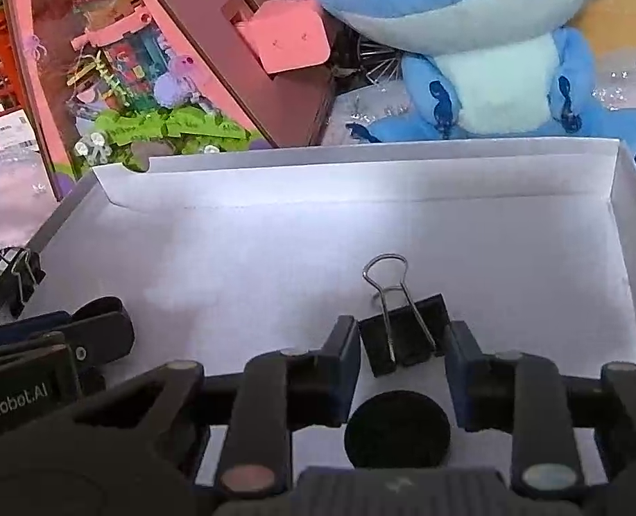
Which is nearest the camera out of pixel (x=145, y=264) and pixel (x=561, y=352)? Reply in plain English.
Pixel (x=561, y=352) is nearer the lens.
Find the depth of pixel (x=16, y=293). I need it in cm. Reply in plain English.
Close to 24.9 centimetres.
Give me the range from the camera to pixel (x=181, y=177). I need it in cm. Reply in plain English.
I'd estimate 28.0 centimetres.
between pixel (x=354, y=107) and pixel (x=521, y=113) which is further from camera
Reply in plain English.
I'd go with pixel (x=354, y=107).
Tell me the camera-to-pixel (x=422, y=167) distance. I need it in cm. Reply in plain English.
Close to 23.0 centimetres.
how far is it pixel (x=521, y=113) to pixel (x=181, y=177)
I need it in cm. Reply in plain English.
It's about 18.3 centimetres.
